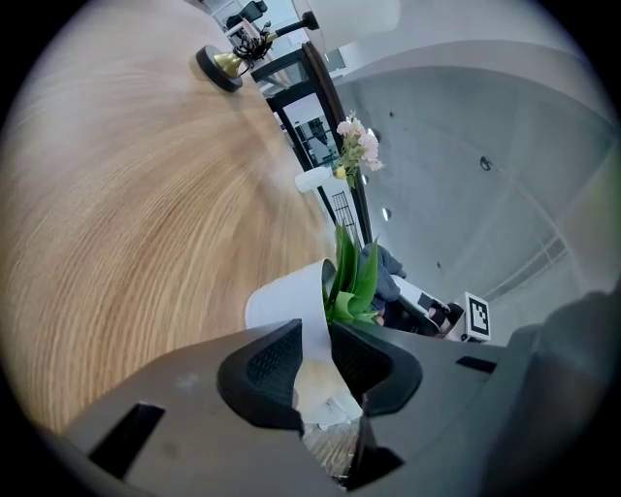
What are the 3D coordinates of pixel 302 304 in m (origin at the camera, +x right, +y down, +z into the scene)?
(-0.008, 0.046, 0.114)

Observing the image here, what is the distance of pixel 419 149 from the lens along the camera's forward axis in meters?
2.69

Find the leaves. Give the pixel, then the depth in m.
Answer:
(346,278), 0.115 m

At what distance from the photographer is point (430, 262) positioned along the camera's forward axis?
403.0 cm

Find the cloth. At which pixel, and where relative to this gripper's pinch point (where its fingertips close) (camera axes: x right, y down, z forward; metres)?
(388,268), offset (0.105, -0.022, 0.094)

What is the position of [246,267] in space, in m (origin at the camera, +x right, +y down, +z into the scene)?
(-0.080, 0.024, 0.169)

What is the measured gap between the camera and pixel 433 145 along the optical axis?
2.23m

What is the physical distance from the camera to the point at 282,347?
7.6cm

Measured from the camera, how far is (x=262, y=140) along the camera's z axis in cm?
29.6

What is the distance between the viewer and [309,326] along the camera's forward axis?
104 millimetres

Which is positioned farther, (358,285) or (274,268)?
(274,268)

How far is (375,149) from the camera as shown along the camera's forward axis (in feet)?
1.18

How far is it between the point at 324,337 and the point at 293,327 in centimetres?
2.7

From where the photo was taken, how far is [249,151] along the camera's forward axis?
234mm

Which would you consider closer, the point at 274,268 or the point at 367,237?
the point at 274,268

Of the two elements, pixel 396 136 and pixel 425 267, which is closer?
pixel 396 136

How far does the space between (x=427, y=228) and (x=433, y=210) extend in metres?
0.70

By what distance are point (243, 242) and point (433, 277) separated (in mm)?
5648

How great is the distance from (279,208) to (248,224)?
12.3 centimetres

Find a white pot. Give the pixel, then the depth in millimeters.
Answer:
[289,303], 120 millimeters
